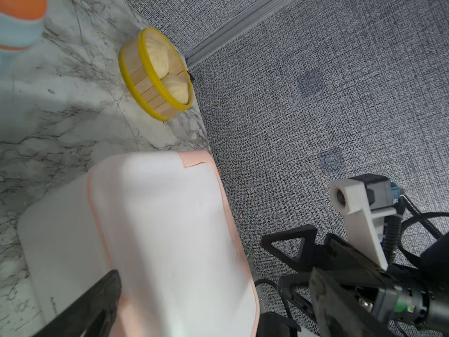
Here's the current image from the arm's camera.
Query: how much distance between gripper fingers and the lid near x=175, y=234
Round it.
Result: Something like 5 cm.
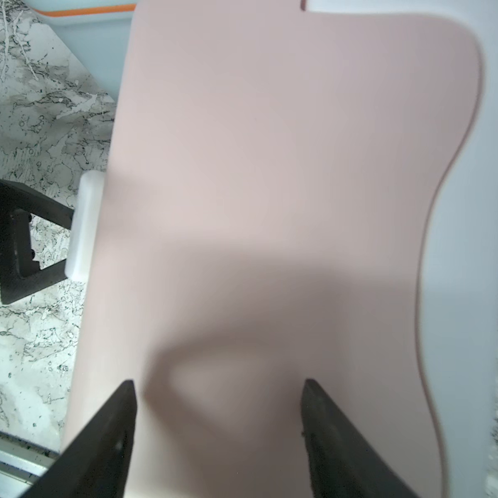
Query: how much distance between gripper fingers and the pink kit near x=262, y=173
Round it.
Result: Something like 8 cm.
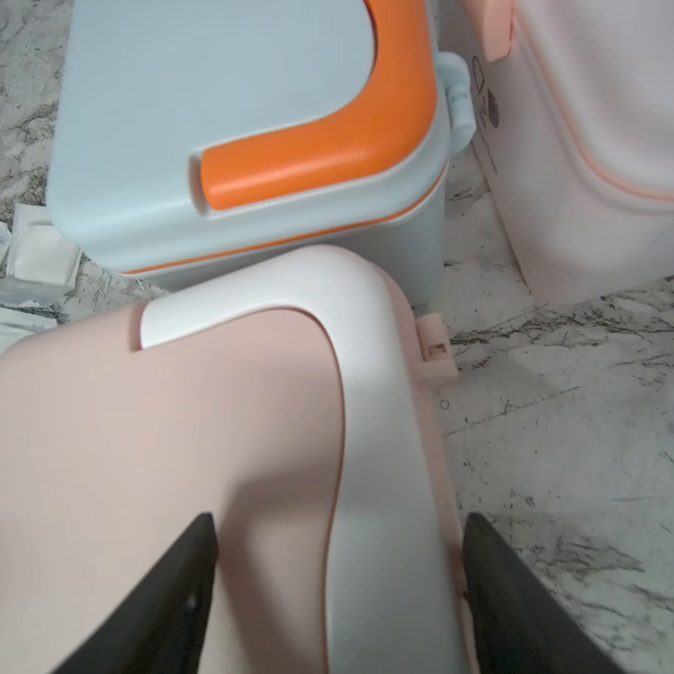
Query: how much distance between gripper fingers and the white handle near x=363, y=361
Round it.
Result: Something like 4 cm.
